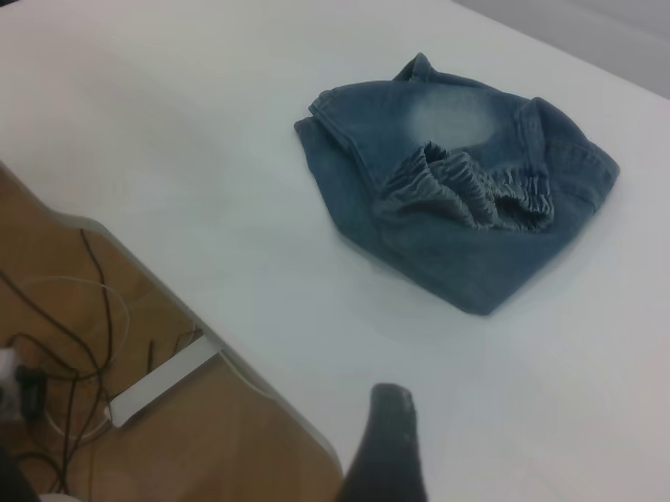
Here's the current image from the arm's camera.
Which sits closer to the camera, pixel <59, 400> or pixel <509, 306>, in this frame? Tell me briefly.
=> Looks like pixel <509, 306>.
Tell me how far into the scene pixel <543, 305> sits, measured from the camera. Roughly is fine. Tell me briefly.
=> Around 0.55m.
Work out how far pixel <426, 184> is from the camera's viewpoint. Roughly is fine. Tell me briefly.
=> 0.51m.
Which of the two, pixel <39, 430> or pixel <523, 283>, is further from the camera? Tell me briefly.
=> Pixel <39, 430>, I'd say.
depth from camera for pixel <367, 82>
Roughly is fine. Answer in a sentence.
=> I'd estimate 0.69m.
